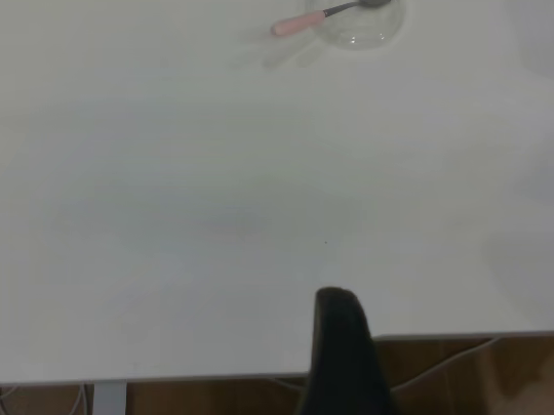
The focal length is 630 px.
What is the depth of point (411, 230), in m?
0.49
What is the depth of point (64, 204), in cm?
50.0
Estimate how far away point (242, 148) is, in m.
0.52
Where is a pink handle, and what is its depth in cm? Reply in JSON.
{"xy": [290, 26], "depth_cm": 57.5}
